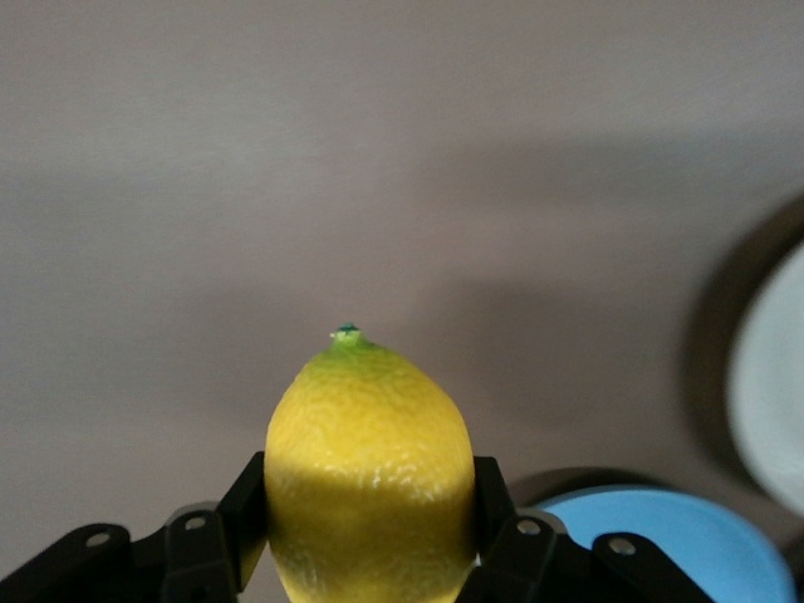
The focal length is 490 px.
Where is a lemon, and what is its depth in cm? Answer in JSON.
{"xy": [369, 465], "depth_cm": 12.2}
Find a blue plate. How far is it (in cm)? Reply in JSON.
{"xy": [721, 552], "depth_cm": 28.5}
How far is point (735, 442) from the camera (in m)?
0.28
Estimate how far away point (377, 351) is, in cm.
14.6
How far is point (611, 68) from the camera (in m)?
0.23
